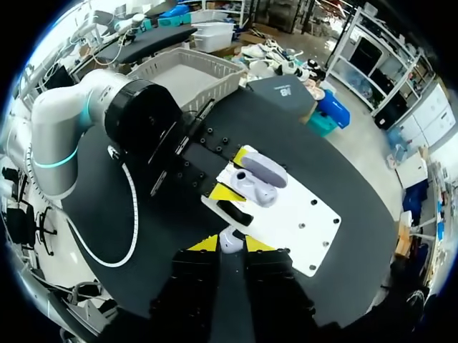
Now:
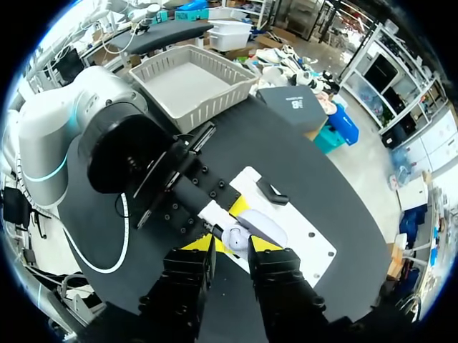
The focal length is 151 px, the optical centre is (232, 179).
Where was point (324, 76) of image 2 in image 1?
[309, 65]
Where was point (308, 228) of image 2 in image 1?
[309, 196]
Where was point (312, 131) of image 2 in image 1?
[303, 116]
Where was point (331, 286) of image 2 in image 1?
[343, 255]
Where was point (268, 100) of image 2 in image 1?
[258, 90]
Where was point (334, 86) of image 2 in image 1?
[320, 72]
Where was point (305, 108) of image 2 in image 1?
[294, 94]
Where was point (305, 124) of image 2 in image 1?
[295, 110]
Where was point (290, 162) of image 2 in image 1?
[284, 139]
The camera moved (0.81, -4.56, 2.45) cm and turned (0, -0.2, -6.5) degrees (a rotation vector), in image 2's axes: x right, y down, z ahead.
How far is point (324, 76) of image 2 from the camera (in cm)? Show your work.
Same point in image 1: (309, 65)
Lens distortion: too large to triangulate
Depth ≈ 81.5 cm
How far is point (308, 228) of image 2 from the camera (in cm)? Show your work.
Same point in image 1: (309, 196)
Lens distortion: too large to triangulate
Depth ≈ 27.9 cm
